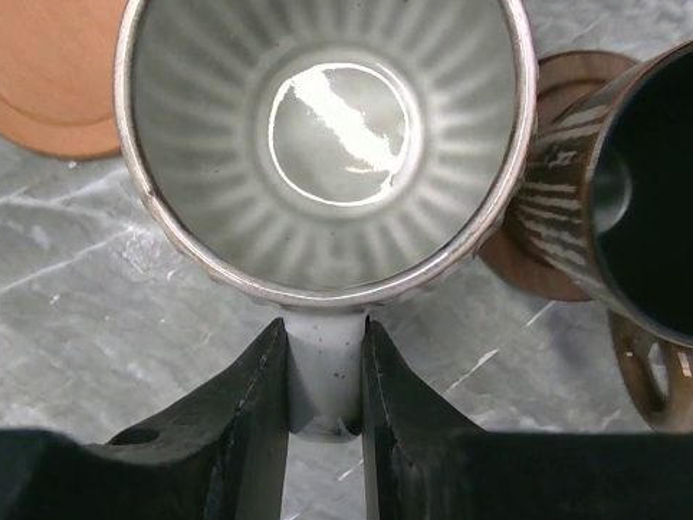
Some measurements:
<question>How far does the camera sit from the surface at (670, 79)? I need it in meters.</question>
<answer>It's roughly 0.134 meters from the lens.</answer>
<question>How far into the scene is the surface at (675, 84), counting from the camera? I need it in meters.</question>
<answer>0.137 meters, roughly.</answer>
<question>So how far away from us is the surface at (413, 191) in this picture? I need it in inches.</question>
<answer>Roughly 6.0 inches.</answer>
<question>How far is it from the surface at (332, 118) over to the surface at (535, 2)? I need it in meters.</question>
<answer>My estimate is 0.097 meters.</answer>
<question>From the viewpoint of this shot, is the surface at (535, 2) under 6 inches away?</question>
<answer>no</answer>
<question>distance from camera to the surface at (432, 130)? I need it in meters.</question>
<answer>It's 0.152 meters away.</answer>
